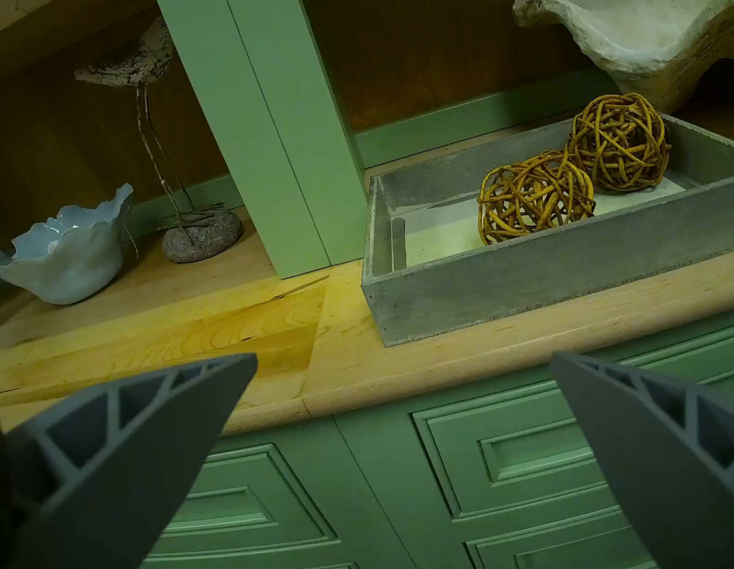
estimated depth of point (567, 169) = 28.4 cm
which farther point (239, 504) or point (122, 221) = point (122, 221)
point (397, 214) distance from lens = 45.9 cm
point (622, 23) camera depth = 43.6 cm
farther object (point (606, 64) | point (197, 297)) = point (197, 297)
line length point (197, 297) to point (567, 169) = 36.3 cm
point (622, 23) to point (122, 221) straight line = 63.7 cm
